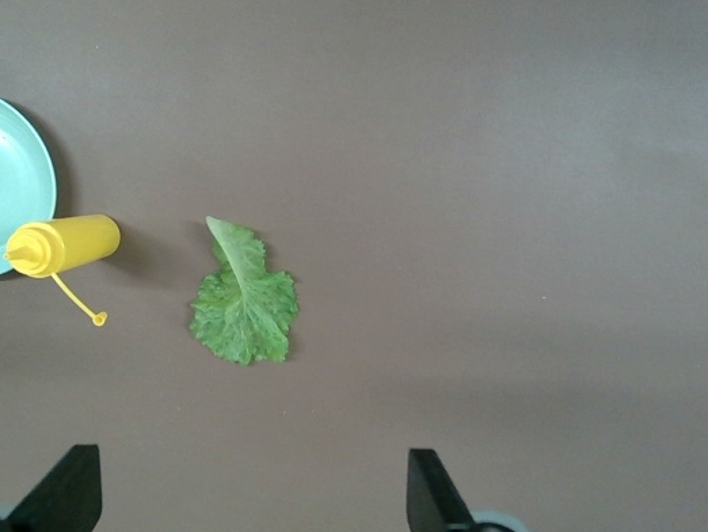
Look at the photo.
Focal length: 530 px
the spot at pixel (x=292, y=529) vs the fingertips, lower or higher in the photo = Lower
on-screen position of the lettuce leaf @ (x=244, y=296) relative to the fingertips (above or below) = Above
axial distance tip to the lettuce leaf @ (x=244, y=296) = 15.5 in
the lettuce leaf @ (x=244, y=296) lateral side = Left
